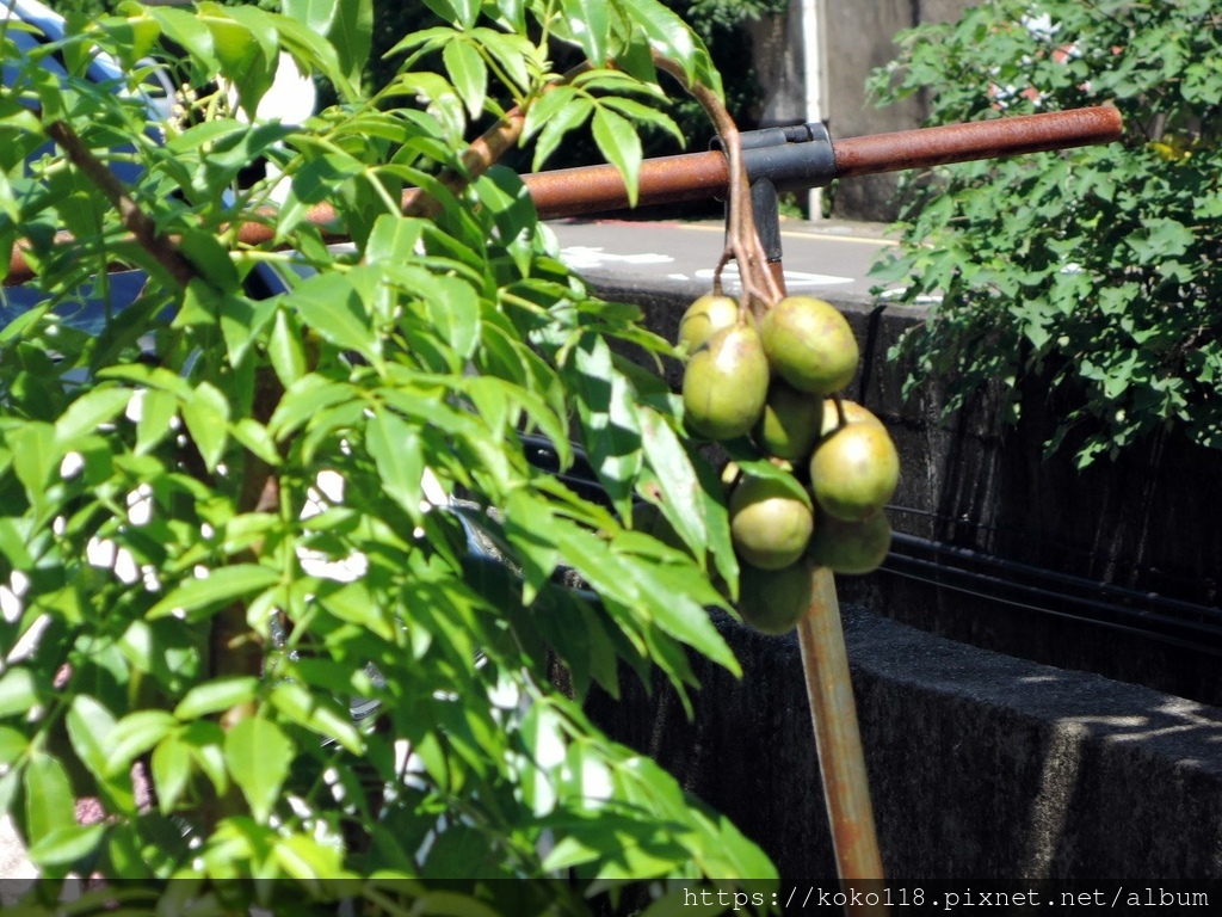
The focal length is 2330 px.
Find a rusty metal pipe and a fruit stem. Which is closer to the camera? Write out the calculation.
Rusty metal pipe: pixel (976, 141), depth ≈ 174.2 cm
Fruit stem: pixel (740, 203), depth ≈ 138.2 cm
Depths: 138.2 < 174.2
Closer: fruit stem
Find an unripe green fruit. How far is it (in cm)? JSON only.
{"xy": [726, 385], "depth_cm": 133.1}
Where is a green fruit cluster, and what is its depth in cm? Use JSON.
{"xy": [797, 441], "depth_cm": 138.6}
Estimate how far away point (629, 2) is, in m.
1.361
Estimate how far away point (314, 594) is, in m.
1.144
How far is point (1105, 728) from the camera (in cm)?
221.9
